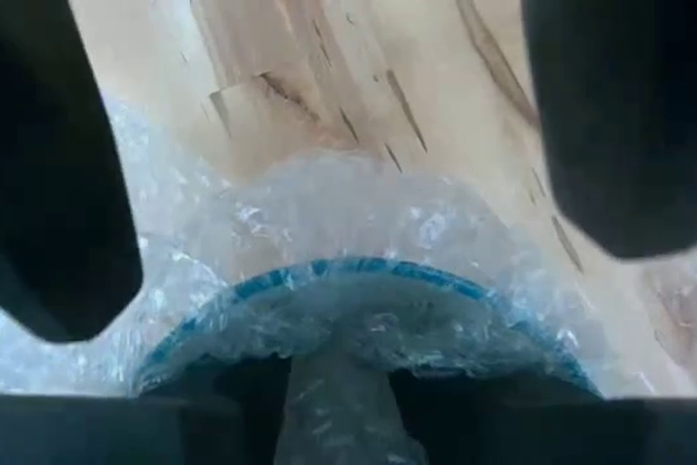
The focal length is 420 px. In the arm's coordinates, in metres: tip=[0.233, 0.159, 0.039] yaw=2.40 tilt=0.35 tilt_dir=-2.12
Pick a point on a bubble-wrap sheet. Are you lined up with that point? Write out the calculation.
Bubble-wrap sheet: pixel (332, 213)
Spot straight below the gripper: (335, 305)
Error right in the image ≈ 0.000 m
Error up in the image ≈ 0.025 m
Image right, in the arm's axes = (cos(yaw), sin(yaw)) = (cos(2.40), sin(2.40)) = (-0.737, 0.675)
Image up, in the arm's axes = (-sin(yaw), cos(yaw)) = (-0.675, -0.737)
Move = error right × image right + error up × image up = 0.000 × (-0.737, 0.675) + 0.025 × (-0.675, -0.737) = (-0.017, -0.018) m
Goal = tip + move = (0.233, 0.159) + (-0.017, -0.018) = (0.216, 0.141) m
Distance to move = √((-0.017)² + (-0.018)²) = 0.025 m
Lined up (within 0.02 m)? 0.025 ≥ 0.02, so no
